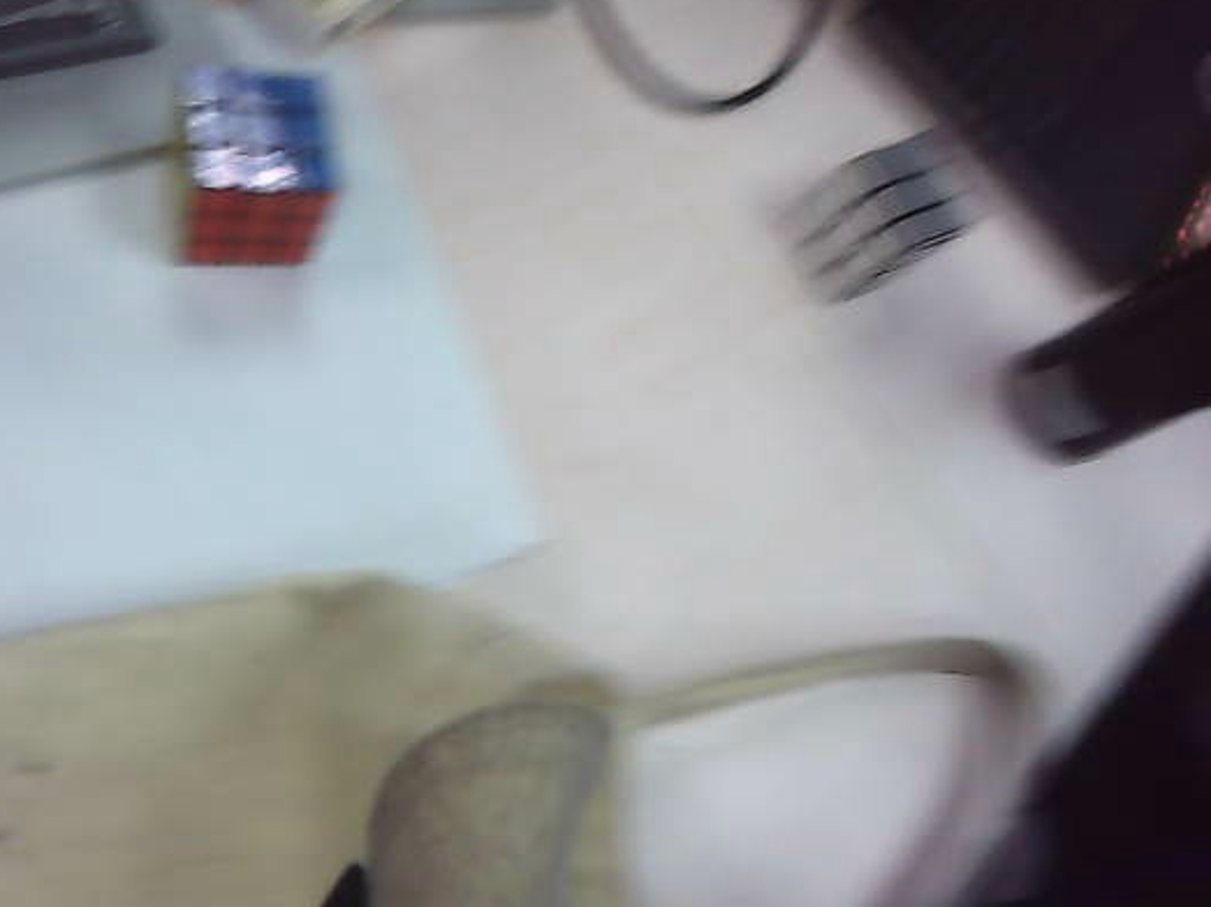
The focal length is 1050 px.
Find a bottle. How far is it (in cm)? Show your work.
Position in the image: (1126, 371)
Edge pixels: (1100, 314), (1166, 423)
Apparent span = sqrt((1166 - 1100)^2 + (423 - 314)^2) = 127 px
Actual span ≈ 6.9 cm
Depth = focal length * actual span / apparent span = 1050 * 6.9 / 127 = 57.0 cm
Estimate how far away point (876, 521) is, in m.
0.548
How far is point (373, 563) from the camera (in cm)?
44.3
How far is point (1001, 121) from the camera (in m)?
0.674
